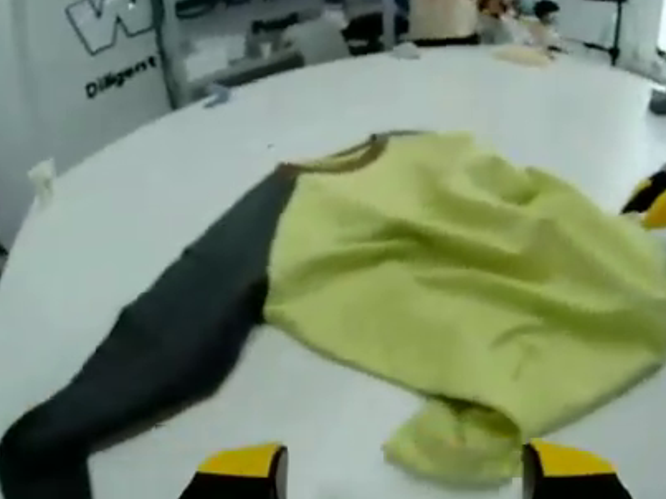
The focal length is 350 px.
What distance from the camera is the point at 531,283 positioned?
0.19 meters

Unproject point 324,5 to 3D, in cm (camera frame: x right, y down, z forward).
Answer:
(-18.0, -206.4, 247.1)

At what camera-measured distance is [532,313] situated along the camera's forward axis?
0.18 m

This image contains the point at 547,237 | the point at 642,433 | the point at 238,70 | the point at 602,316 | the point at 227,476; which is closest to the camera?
the point at 227,476

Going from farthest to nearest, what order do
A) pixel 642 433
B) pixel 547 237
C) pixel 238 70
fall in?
pixel 238 70 > pixel 547 237 > pixel 642 433

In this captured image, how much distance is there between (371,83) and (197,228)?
549 mm

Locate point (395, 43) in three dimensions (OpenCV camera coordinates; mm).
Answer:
(392, -1571, 2318)

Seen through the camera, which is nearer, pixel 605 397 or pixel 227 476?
pixel 227 476

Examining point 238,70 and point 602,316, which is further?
point 238,70

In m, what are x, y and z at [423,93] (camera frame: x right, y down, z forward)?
(0.158, -0.300, 0.607)

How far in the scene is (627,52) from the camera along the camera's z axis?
2.09 meters

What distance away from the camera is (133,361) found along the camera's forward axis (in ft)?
0.68

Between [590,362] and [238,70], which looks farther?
[238,70]

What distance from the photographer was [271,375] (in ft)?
0.63

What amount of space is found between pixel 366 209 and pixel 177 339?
181 mm

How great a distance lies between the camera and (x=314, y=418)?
0.547 ft

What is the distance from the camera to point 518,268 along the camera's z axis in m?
0.20

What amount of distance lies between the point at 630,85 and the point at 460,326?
4.549ft

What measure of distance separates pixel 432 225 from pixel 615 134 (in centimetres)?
47.5

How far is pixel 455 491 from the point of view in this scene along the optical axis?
0.404 feet

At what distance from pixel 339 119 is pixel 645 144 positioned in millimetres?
517

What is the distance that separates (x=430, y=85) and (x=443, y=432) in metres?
0.70

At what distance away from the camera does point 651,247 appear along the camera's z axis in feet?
0.61
